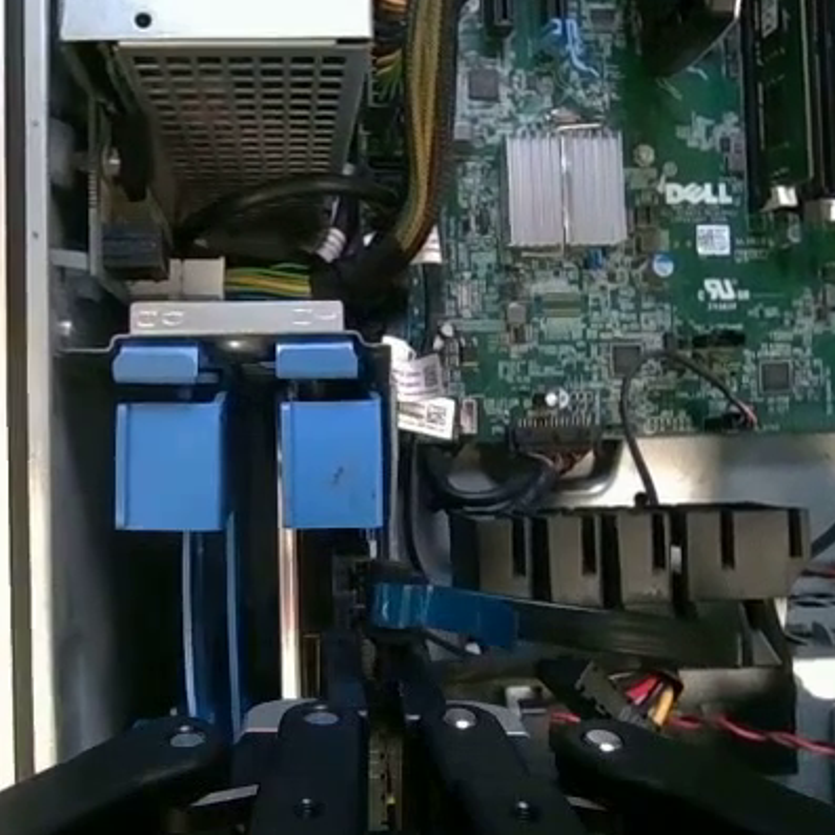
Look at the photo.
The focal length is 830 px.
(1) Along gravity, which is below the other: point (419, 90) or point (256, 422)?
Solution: point (419, 90)
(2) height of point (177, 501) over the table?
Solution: 15.7 cm
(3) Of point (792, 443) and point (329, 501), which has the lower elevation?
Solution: point (792, 443)
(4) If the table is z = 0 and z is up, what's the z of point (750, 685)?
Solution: 9.5 cm
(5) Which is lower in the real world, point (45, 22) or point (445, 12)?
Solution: point (445, 12)
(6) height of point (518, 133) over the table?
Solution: 1.8 cm
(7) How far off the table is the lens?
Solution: 32.8 cm
